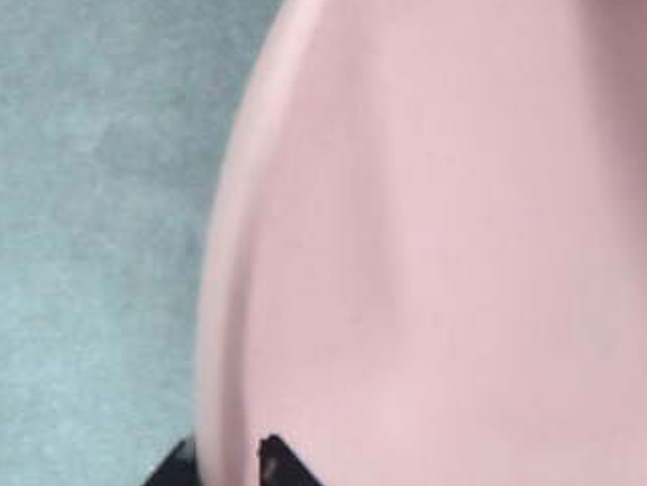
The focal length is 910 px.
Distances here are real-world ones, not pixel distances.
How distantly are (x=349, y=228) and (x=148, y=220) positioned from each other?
13.7 cm

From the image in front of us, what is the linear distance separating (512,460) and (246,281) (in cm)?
9.5

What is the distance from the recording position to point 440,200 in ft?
0.587

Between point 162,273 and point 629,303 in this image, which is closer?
point 629,303

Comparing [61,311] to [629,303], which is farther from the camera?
[61,311]

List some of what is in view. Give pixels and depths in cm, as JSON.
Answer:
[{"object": "pink plate", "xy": [539, 271], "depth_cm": 19.5}]

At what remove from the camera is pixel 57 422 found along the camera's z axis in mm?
301

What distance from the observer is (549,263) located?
19.7cm

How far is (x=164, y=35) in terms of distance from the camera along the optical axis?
0.280 m

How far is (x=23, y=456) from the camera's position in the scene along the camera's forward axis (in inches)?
11.99

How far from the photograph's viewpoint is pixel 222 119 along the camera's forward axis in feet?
0.915

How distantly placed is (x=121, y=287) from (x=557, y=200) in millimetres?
149

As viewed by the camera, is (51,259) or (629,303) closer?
(629,303)

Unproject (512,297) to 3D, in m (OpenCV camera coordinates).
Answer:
(0.038, 0.011, 0.192)

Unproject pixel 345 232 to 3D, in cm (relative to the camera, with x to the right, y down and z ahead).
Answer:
(0.4, -0.2, 16.3)

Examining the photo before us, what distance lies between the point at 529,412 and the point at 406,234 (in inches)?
1.97

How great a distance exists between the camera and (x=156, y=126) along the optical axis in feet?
0.929

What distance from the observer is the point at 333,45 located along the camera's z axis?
156 millimetres
